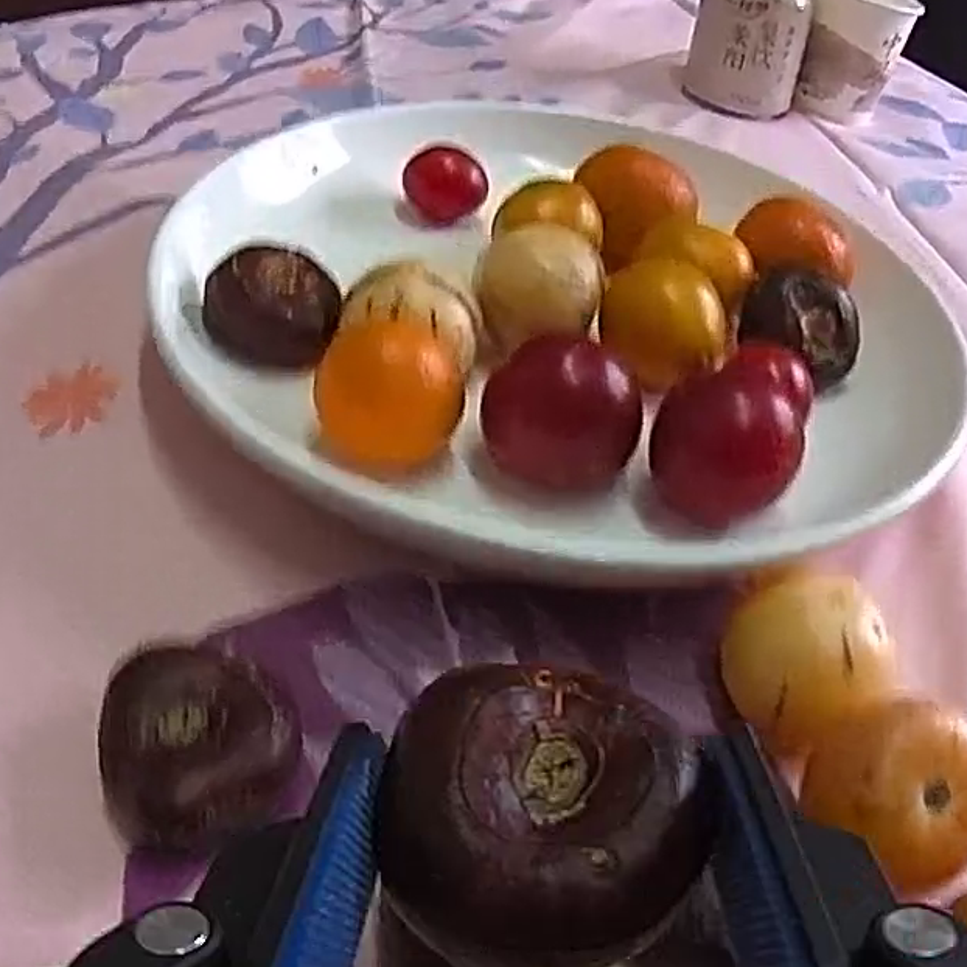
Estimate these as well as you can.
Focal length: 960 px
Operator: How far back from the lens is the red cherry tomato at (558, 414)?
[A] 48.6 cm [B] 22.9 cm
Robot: B
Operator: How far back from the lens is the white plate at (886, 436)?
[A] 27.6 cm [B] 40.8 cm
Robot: A
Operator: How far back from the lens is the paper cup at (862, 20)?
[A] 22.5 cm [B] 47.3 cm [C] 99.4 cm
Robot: B
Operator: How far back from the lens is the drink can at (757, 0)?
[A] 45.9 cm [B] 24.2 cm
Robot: A
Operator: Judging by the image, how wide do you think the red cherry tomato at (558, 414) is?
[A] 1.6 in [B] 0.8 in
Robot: A
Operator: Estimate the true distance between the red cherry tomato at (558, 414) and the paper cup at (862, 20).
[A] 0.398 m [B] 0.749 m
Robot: A
